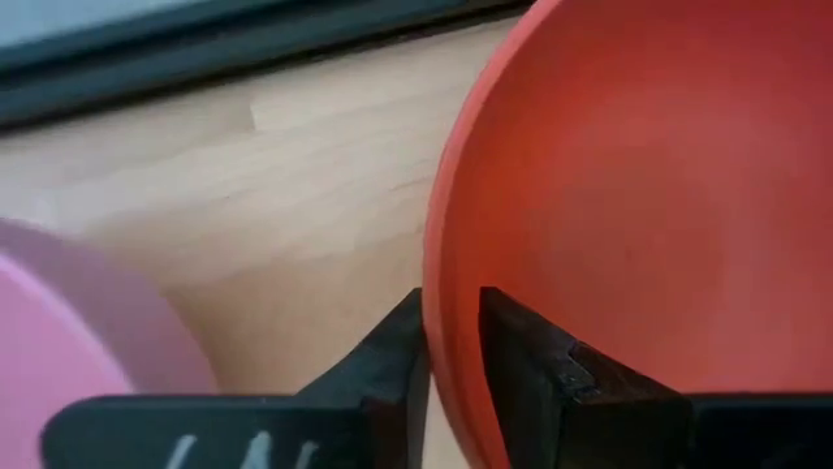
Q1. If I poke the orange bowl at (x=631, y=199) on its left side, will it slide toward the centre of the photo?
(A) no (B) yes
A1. (A) no

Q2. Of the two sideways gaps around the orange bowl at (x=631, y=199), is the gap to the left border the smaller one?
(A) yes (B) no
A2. (B) no

